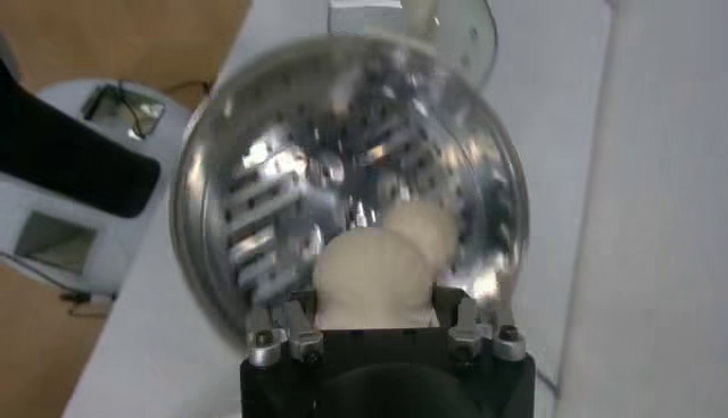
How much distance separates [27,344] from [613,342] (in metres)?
1.445

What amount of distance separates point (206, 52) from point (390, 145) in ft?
4.139

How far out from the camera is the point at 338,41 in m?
0.332

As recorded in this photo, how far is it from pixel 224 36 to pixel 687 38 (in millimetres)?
1369

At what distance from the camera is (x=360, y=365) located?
5.62 inches

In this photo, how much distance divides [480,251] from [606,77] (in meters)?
0.524

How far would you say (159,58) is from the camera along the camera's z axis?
1.326 meters

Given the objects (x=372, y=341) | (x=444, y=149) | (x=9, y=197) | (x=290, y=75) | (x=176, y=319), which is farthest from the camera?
(x=9, y=197)

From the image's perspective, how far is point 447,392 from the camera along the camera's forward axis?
0.126m

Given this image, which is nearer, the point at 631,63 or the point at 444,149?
the point at 444,149

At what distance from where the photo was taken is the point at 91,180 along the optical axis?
0.855m

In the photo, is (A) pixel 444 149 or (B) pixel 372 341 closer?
(B) pixel 372 341

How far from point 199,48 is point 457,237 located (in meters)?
1.374

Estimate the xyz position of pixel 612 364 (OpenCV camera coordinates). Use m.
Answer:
(0.314, 0.190, 0.474)

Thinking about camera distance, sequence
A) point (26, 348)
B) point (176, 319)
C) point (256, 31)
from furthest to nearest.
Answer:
point (26, 348) → point (256, 31) → point (176, 319)

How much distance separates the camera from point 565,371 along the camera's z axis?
0.529 metres

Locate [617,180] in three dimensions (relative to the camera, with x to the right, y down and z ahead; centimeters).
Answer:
(38.8, -5.5, 57.6)

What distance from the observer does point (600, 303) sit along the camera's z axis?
1.753ft

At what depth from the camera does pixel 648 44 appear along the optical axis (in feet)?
1.954

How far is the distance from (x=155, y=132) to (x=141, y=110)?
0.108 meters

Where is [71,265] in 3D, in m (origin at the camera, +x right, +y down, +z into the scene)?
(-0.755, 0.126, 0.947)

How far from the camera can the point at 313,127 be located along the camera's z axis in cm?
37.4

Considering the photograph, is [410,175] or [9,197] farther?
[9,197]
